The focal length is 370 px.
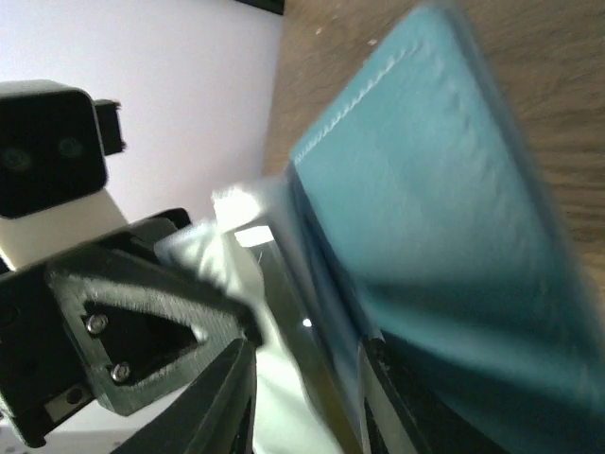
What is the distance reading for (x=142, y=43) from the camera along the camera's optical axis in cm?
68.3

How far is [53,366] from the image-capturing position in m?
0.13

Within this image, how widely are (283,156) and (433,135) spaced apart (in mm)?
578

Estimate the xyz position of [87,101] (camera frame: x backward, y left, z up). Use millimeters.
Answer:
(-141, 82, 48)

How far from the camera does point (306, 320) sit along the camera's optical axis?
0.322 ft

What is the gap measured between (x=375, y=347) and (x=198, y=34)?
778 mm

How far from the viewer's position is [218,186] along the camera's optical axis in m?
0.77

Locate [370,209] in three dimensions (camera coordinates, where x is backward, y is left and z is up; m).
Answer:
(-0.081, -0.015, 0.004)

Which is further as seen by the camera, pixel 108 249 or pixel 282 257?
pixel 108 249

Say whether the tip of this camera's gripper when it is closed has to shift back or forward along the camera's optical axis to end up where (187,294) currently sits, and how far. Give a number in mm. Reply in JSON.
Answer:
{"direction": "forward", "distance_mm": 19}

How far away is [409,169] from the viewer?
7.0 centimetres

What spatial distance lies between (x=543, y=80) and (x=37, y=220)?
260 mm

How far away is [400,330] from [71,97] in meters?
0.14

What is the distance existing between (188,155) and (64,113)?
627 mm

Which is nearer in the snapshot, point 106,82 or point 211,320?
point 211,320

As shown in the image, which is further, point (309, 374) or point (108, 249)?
point (108, 249)

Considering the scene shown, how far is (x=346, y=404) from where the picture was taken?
0.324 ft

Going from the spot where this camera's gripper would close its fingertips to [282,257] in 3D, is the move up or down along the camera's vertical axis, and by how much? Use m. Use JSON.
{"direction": "up", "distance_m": 0.026}

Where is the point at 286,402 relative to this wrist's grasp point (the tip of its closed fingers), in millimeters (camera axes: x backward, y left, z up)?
(-12, 6, -17)

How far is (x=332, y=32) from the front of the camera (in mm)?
490

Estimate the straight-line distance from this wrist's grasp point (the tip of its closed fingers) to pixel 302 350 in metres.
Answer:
0.006

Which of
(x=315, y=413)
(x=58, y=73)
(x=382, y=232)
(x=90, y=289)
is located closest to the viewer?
(x=382, y=232)

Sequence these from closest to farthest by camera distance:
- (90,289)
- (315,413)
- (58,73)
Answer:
1. (315,413)
2. (90,289)
3. (58,73)

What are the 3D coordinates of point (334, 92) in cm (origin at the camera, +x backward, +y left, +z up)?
(-46.3, -4.2, 16.9)

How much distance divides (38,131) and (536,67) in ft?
0.81

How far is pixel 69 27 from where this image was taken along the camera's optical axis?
641 millimetres

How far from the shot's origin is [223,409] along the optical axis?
0.07 metres
